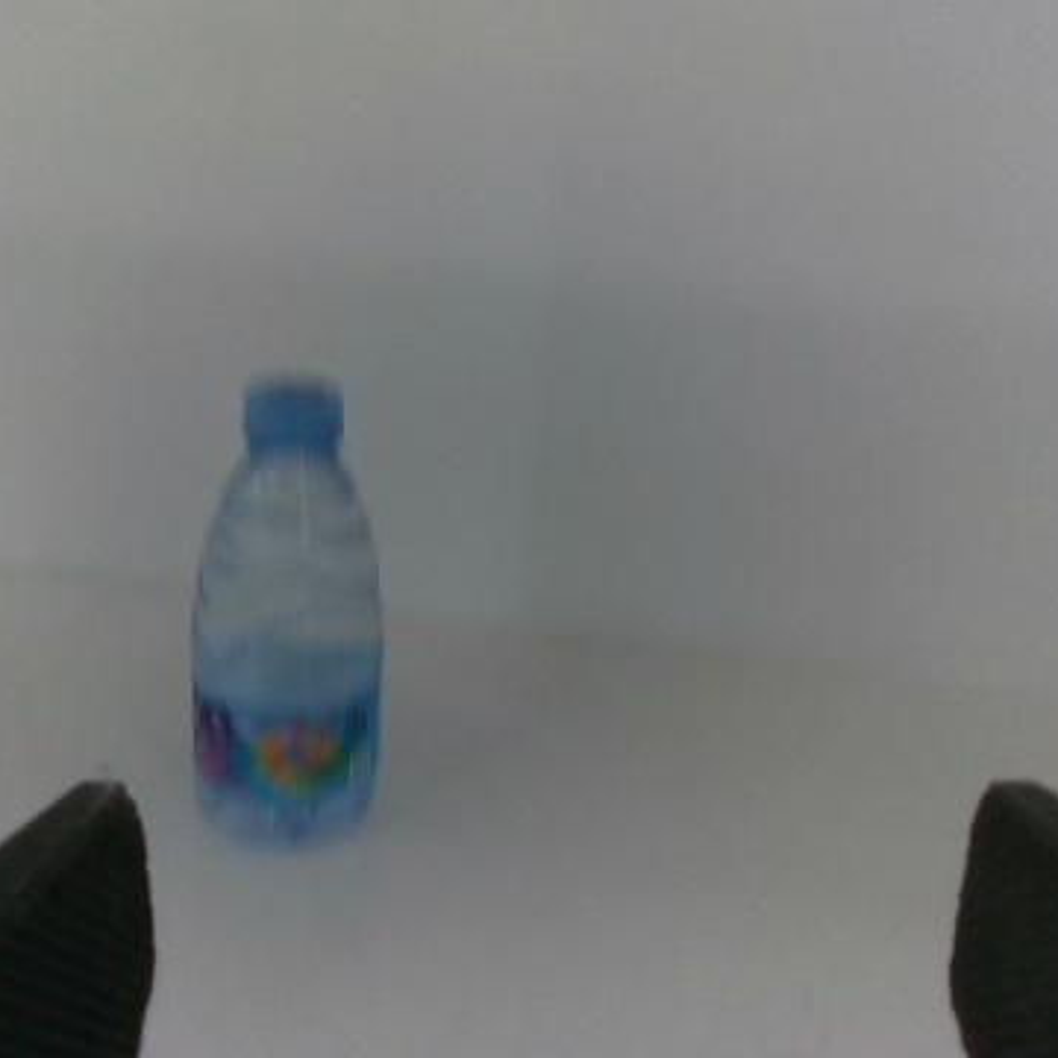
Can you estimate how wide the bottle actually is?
6.3 centimetres
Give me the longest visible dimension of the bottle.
16.2 centimetres
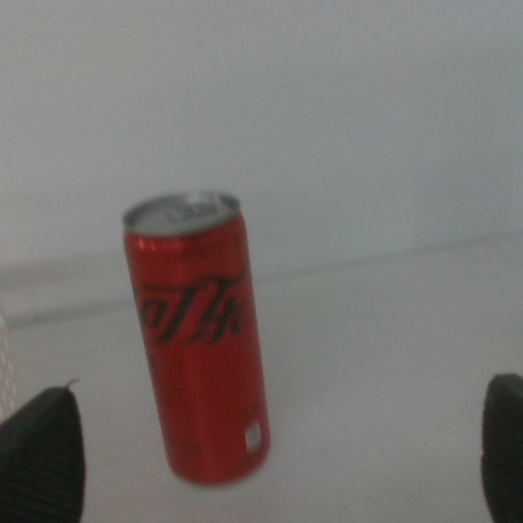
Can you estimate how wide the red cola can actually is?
5.5 centimetres
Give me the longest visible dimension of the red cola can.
15.3 centimetres
